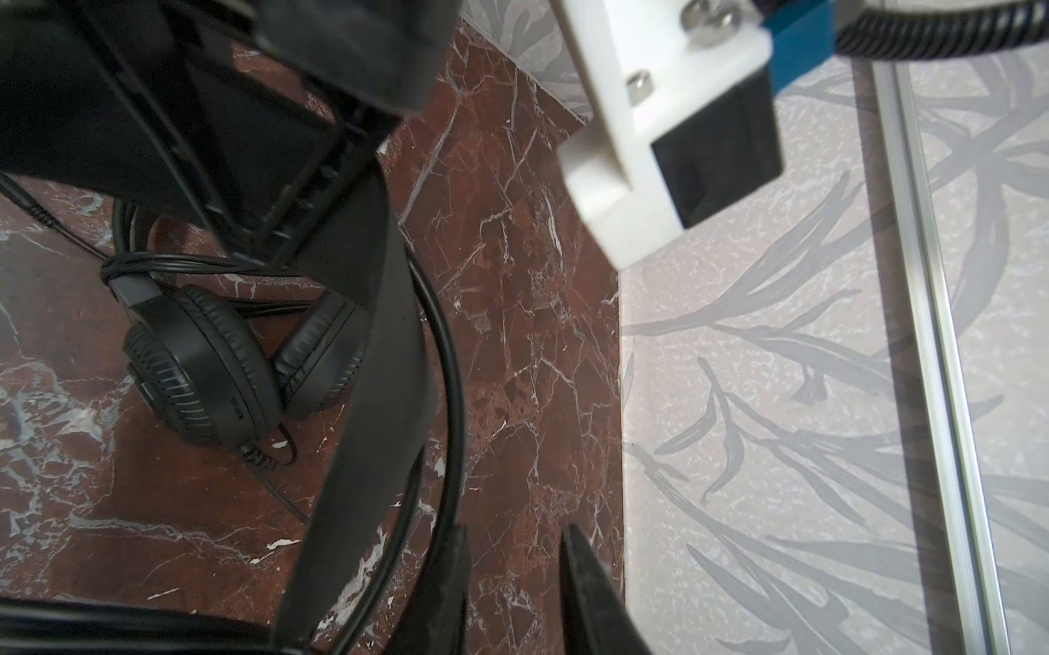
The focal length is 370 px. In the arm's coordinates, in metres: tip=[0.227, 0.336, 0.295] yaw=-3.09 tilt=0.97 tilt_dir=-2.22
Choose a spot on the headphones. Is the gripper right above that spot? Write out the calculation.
Headphones: pixel (220, 394)
Where the gripper would land: (261, 457)
Gap right in the picture ~ -0.043 m
Gap up in the picture ~ 0.041 m
Picture right, in the arm's axes = (cos(yaw), sin(yaw)) = (cos(-3.09), sin(-3.09)) = (-0.999, -0.052)
Picture up, in the arm's axes = (-sin(yaw), cos(yaw)) = (0.052, -0.999)
Move = gap right * picture right + gap up * picture up = -0.043 * (-0.999, -0.052) + 0.041 * (0.052, -0.999) = (0.045, -0.039) m
Goal = tip + move = (0.227, 0.336) + (0.045, -0.039) = (0.272, 0.297) m
Distance to move = sqrt(0.045**2 + (-0.039)**2) = 0.060 m
Lined up (within 0.02 m)? 0.060 >= 0.02, so no
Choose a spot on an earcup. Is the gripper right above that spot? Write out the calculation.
Earcup: pixel (209, 310)
Where the gripper would land: (261, 457)
Gap right in the picture ~ -0.053 m
Gap up in the picture ~ 0.087 m
Picture right, in the arm's axes = (cos(yaw), sin(yaw)) = (cos(-3.09), sin(-3.09)) = (-0.999, -0.052)
Picture up, in the arm's axes = (-sin(yaw), cos(yaw)) = (0.052, -0.999)
Move = gap right * picture right + gap up * picture up = -0.053 * (-0.999, -0.052) + 0.087 * (0.052, -0.999) = (0.057, -0.084) m
Goal = tip + move = (0.227, 0.336) + (0.057, -0.084) = (0.284, 0.252) m
Distance to move = sqrt(0.057**2 + (-0.084)**2) = 0.102 m
Lined up (within 0.02 m)? 0.102 >= 0.02, so no
